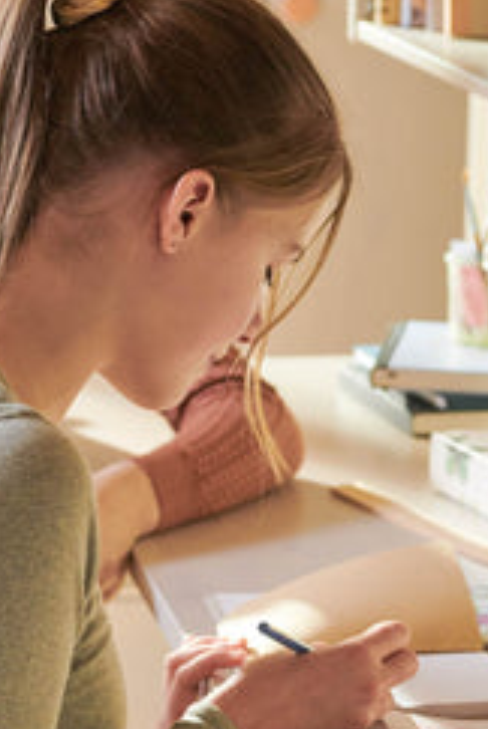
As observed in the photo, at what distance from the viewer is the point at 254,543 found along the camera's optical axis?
6.06 ft

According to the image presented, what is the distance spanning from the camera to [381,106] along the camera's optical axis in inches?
127

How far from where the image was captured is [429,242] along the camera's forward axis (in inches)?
130

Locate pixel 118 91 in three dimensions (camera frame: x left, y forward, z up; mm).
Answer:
(77, 1309, 168)

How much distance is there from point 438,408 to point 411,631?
26.8 inches

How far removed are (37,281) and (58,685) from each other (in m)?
0.29

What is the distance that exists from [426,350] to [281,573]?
634 millimetres

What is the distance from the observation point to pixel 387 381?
2267 millimetres

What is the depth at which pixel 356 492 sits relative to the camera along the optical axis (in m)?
1.98

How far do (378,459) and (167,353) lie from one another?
2.68 feet

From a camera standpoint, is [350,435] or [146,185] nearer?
[146,185]

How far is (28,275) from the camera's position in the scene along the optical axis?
130 centimetres

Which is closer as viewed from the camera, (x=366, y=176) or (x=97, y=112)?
(x=97, y=112)

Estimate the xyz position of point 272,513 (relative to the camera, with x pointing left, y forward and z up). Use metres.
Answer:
(-0.03, 1.94, -0.14)

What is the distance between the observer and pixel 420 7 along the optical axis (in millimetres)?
2432

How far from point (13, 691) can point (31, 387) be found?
0.25 m

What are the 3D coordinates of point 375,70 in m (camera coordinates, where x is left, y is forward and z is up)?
(-0.20, 3.21, 0.44)

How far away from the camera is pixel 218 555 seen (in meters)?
1.81

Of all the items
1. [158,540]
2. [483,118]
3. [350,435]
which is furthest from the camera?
[483,118]

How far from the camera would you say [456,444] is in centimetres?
202

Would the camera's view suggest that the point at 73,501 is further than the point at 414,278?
No

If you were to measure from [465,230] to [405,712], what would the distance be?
1.87 meters

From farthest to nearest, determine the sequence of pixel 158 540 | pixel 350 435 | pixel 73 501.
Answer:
pixel 350 435 → pixel 158 540 → pixel 73 501
